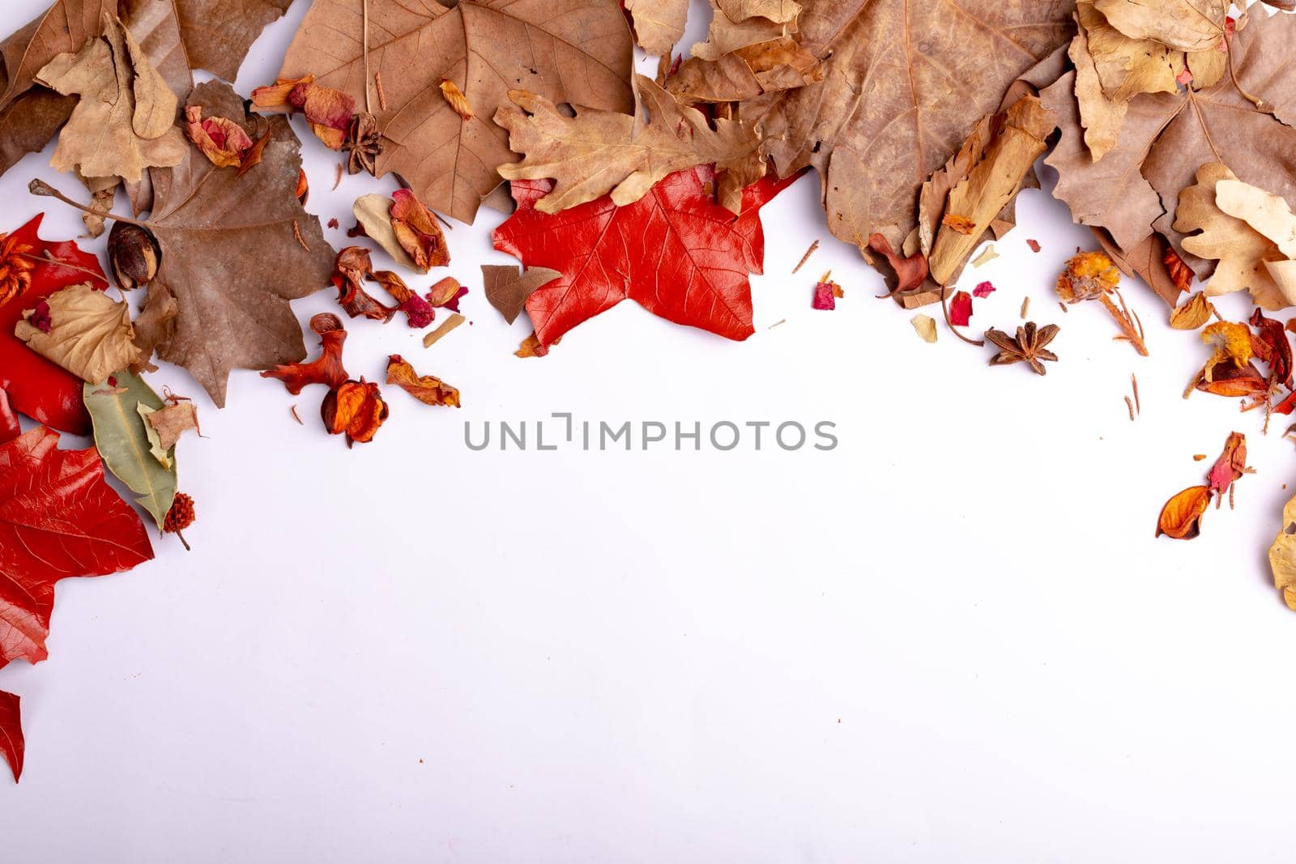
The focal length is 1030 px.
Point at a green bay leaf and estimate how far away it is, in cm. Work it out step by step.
Pixel: (131, 440)
Opposite edges: (105, 382), (161, 525)
Size in pixels = √((161 − 105)² + (525 − 382)²) = 154 px
True size ≈ 5.9 cm
Distance from the camera = focal length × true size / size in pixels = 1030 × 5.9 / 154 = 39.5 cm
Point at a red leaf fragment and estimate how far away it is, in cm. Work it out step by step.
Pixel: (645, 254)
Opposite edges: (499, 248), (764, 252)
Size in pixels = √((764 − 499)² + (252 − 248)²) = 265 px
True size ≈ 10.3 cm
Distance from the camera = focal length × true size / size in pixels = 1030 × 10.3 / 265 = 40.0 cm
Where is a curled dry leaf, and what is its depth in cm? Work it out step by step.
Pixel: (620, 148)
Opposite edges: (511, 148), (757, 148)
Size in pixels = 757 − 511 = 246 px
True size ≈ 9.3 cm
Distance from the camera = focal length × true size / size in pixels = 1030 × 9.3 / 246 = 38.9 cm
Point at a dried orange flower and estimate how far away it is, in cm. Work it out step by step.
Pixel: (1101, 289)
Opposite edges: (1071, 259), (1146, 355)
Size in pixels = √((1146 − 1071)² + (355 − 259)²) = 122 px
True size ≈ 4.8 cm
Distance from the camera = focal length × true size / size in pixels = 1030 × 4.8 / 122 = 40.5 cm
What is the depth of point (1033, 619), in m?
0.416
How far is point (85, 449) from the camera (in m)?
0.400
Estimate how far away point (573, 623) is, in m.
0.413
